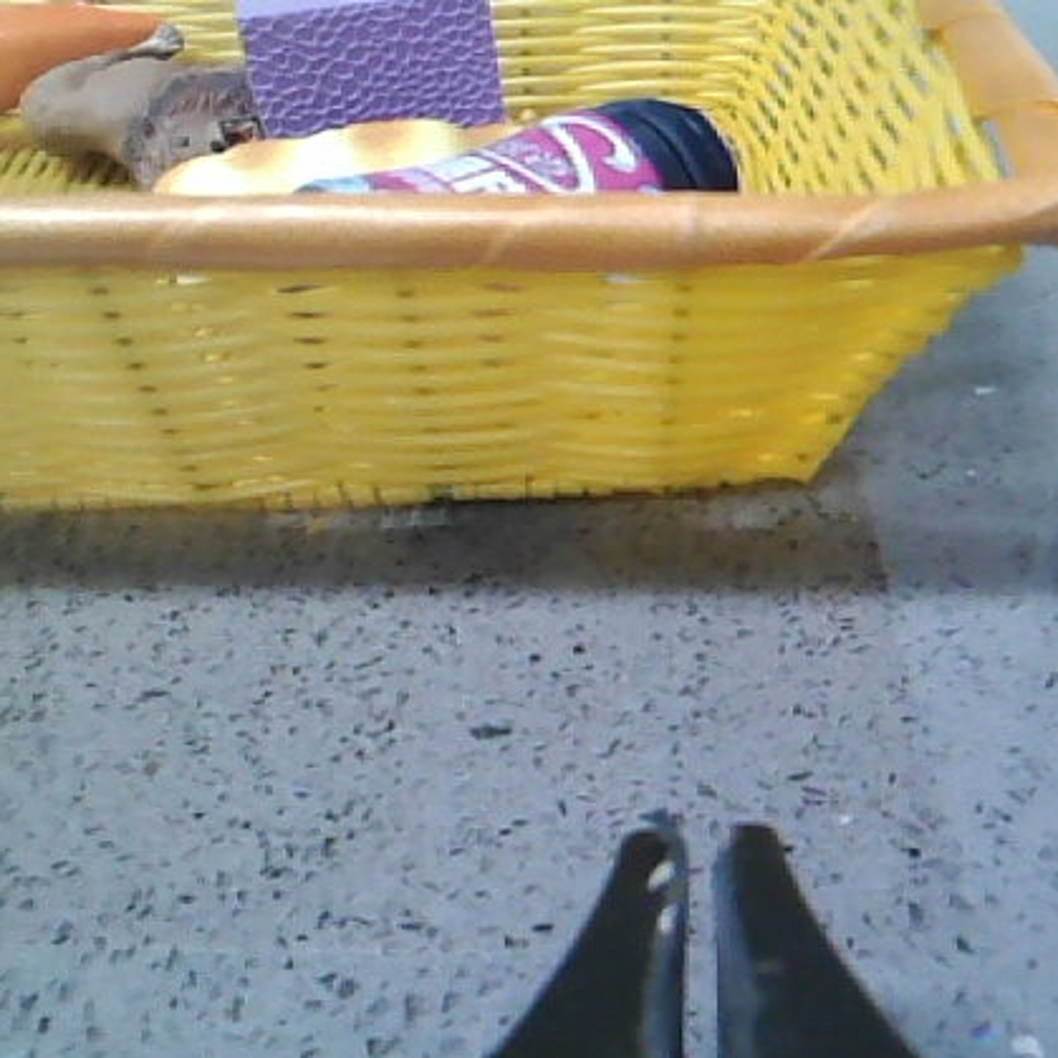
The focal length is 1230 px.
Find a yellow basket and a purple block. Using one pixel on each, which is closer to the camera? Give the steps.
Yellow basket: pixel (89, 342), depth ≈ 18.2 cm
Purple block: pixel (332, 64), depth ≈ 29.5 cm
Compare the depths: 18.2 < 29.5
Answer: yellow basket
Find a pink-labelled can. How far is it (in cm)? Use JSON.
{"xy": [622, 145], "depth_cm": 23.4}
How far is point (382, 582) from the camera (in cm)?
22.0
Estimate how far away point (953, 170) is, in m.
0.201
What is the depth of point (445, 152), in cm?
26.0
